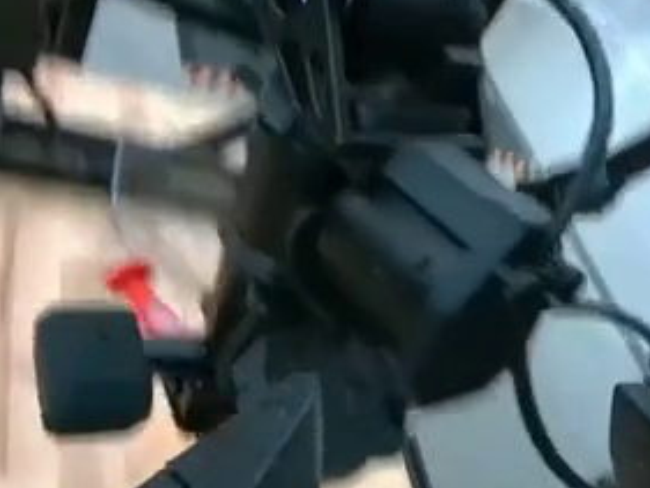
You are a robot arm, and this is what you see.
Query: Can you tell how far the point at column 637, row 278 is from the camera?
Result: I'd say 2.550 m.
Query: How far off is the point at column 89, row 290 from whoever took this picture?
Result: Maybe 0.636 m.
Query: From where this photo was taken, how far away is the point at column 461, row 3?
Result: 0.270 m.
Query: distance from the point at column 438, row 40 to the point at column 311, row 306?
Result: 0.108 m
